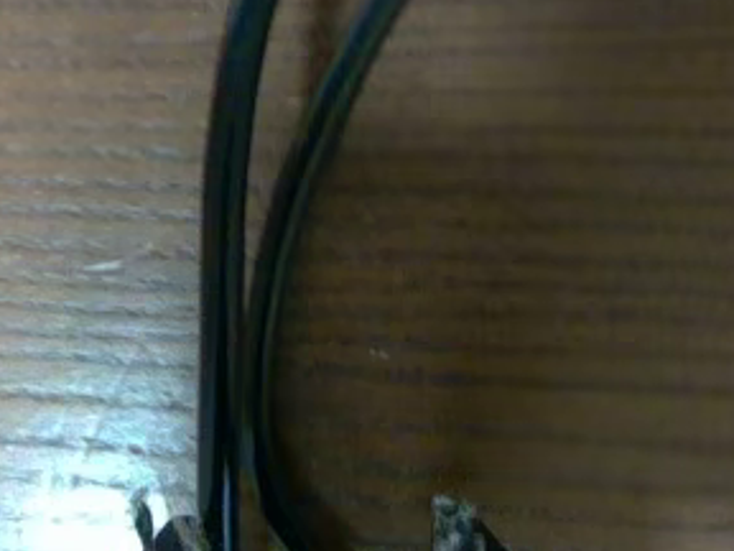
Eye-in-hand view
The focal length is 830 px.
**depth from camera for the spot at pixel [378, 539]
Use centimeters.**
approximately 11 centimeters

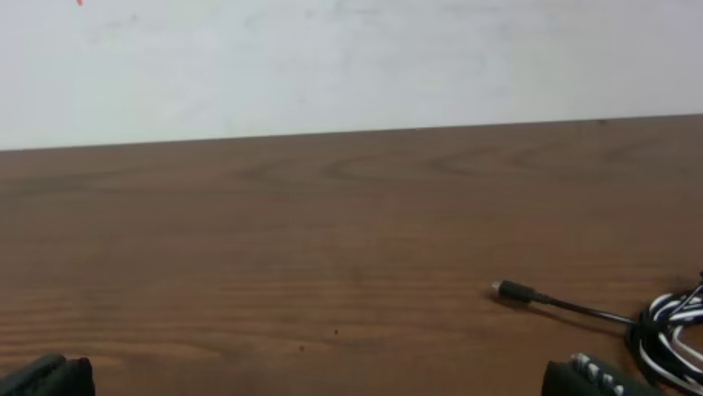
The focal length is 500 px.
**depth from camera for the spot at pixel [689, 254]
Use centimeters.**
approximately 41 centimeters

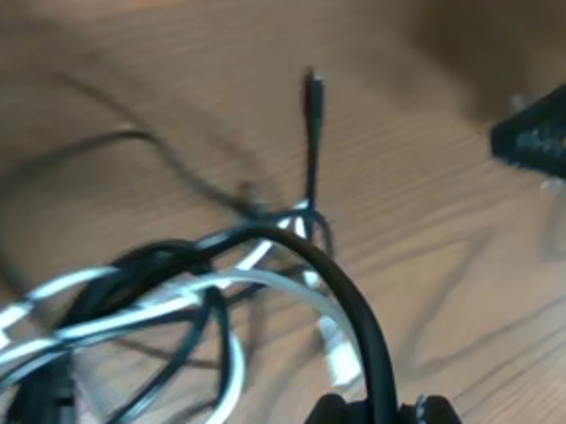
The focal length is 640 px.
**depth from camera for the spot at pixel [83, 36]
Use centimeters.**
approximately 31 centimeters

